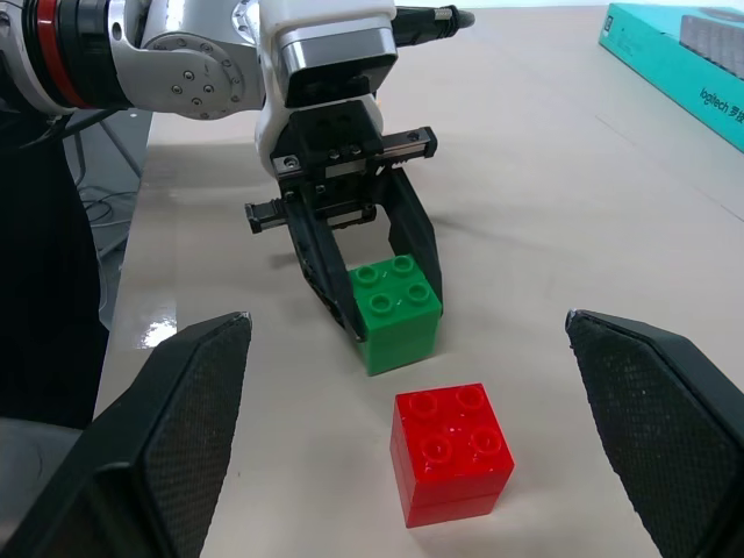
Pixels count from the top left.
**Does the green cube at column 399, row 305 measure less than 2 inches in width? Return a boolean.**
True

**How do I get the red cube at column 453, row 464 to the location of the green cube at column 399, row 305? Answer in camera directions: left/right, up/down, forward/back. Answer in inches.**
Left: 0.5 inches, then up: 1.8 inches, then forward: 1.7 inches.

